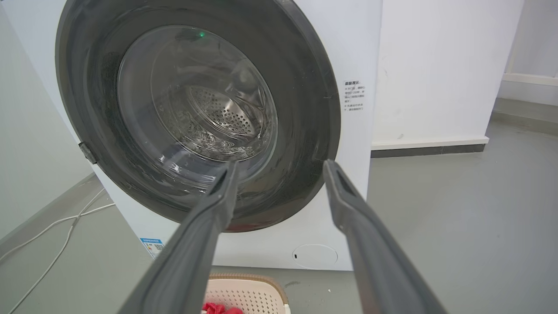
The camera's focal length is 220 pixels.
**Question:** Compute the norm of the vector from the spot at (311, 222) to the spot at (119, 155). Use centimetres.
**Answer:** 43.6 centimetres

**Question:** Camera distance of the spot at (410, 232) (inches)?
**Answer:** 26.2 inches

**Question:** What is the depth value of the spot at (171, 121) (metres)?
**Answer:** 0.456 metres

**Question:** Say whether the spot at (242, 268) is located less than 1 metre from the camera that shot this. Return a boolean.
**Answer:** True

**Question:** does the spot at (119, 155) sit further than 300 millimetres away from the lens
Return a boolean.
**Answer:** True

